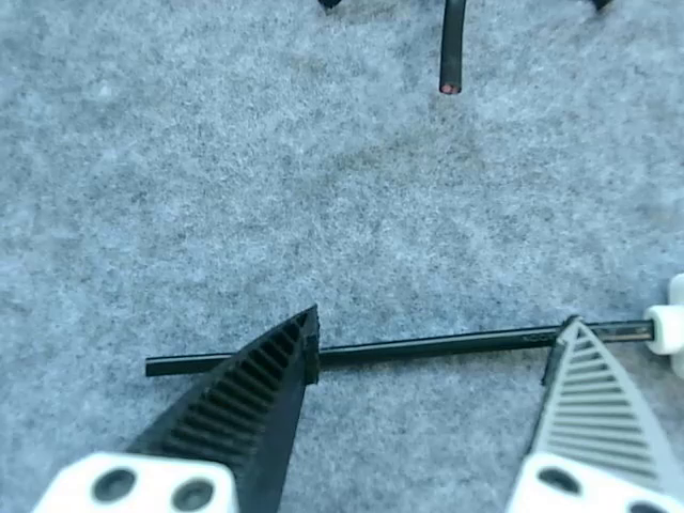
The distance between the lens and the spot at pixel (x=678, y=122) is 129 mm.
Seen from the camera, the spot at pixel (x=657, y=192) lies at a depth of 128 mm.
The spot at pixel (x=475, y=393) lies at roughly 128 mm from the camera.
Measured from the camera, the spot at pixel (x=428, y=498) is 127 mm away.
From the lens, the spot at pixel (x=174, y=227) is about 135 mm away.
